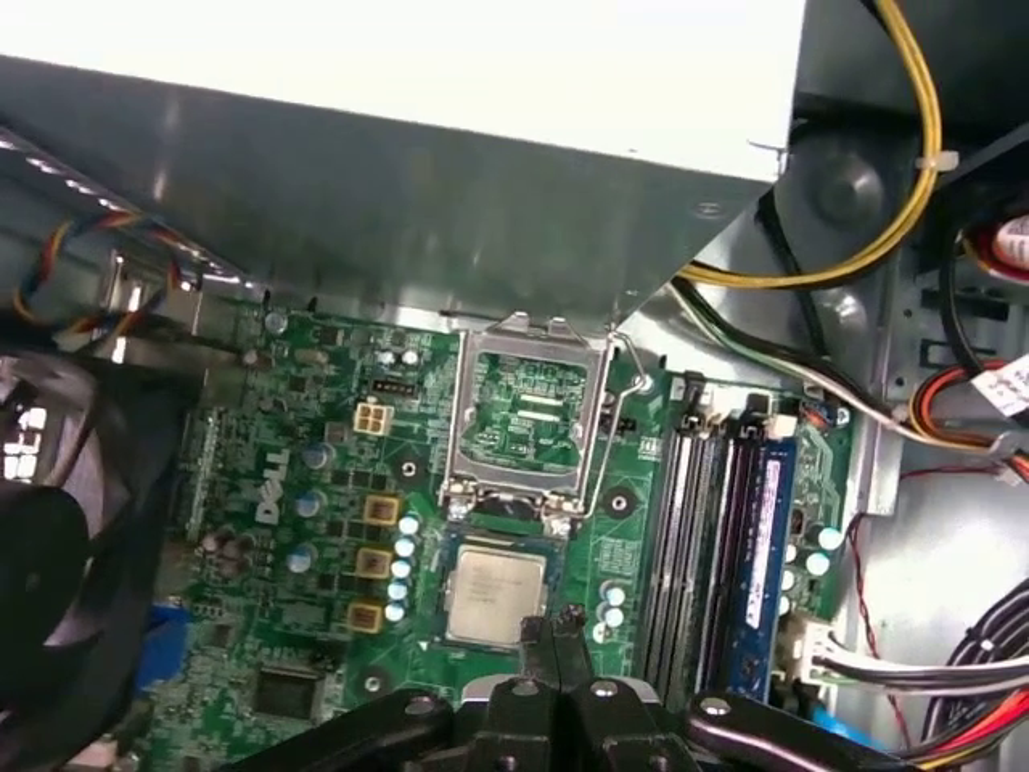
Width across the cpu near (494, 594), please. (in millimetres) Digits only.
34
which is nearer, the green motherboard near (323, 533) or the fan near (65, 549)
fan
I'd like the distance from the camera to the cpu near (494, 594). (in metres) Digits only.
0.218
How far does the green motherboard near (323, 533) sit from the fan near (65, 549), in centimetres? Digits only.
9.5
